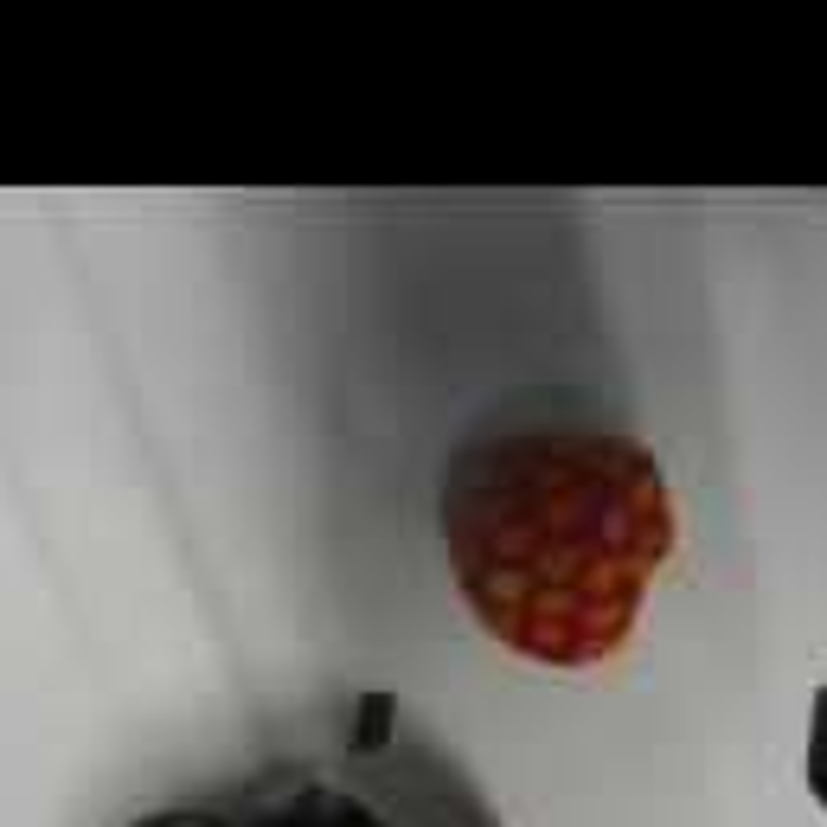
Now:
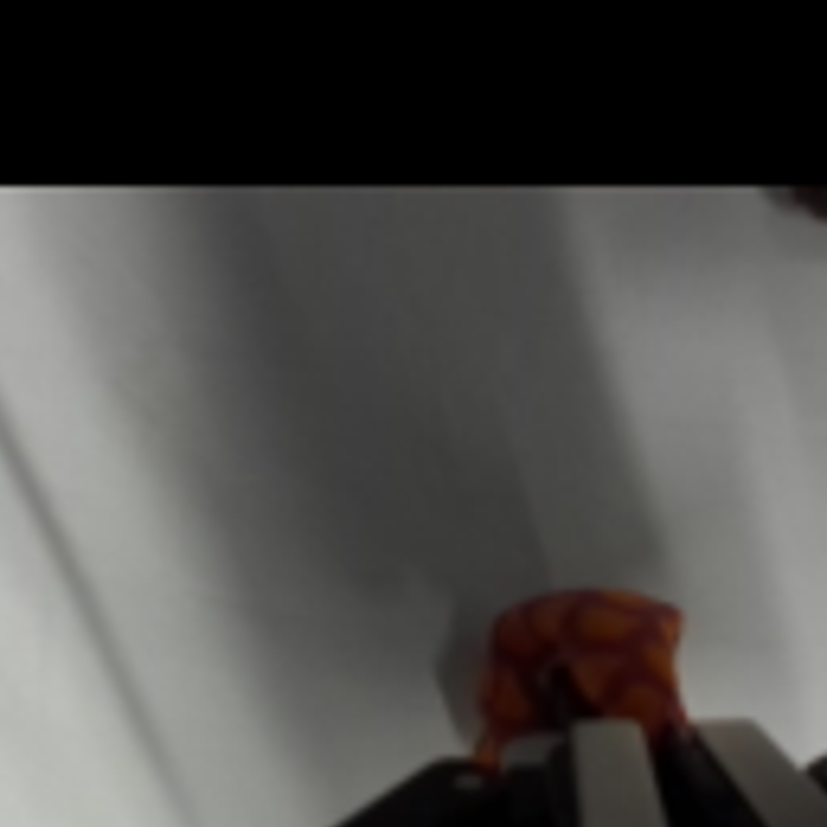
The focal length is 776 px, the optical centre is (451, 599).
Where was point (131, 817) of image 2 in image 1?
[245, 599]
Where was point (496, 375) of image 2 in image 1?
[545, 272]
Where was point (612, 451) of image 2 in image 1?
[629, 339]
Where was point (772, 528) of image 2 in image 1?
[748, 409]
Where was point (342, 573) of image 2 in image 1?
[417, 421]
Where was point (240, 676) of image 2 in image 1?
[334, 495]
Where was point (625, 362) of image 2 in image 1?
[644, 268]
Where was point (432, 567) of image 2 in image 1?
[485, 420]
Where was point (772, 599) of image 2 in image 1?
[744, 465]
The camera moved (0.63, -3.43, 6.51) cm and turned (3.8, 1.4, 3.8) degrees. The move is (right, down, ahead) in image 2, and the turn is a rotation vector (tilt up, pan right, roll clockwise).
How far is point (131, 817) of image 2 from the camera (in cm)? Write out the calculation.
Match in image 1: (245, 599)
Lens distortion: small
Without the rotation = (245, 599) rotated by (-3.8, -1.4, -3.8) degrees = (226, 665)
Disparity in y = 665 - 817 = -152 px
Pixels from centre = 665 - 599 = 66 px
Depth = (focal length * move down - pixels from centre * move ahead) / disparity = (776 * (-3.43) - 66 * 6.51) / (-152) = (-2661.68 - 429.66) / (-152) = -3091.34 / (-152) = 20.3 cm
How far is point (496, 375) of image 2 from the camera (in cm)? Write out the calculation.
Match in image 1: (545, 272)
Lens distortion: small
Without the rotation = (545, 272) rotated by (-3.8, -1.4, -3.8) degrees = (504, 327)
Disparity in y = 327 - 375 = -48 px
Pixels from centre = 327 - 599 = -272 px
Depth = (focal length * move down - pixels from centre * move ahead) / disparity = (776 * (-3.43) - (-272) * 6.51) / (-48) = (-2661.68 - (-1770.72)) / (-48) = -890.96 / (-48) = 18.6 cm
